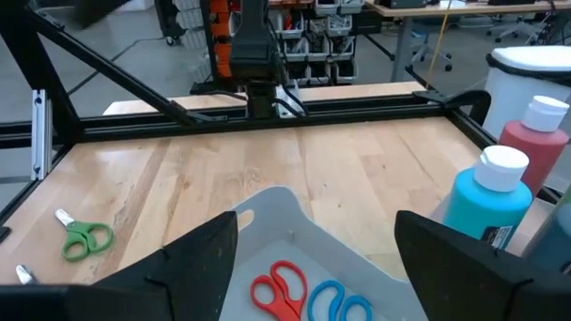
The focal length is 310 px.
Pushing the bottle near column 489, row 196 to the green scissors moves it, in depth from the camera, farther
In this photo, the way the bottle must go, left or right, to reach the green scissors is left.
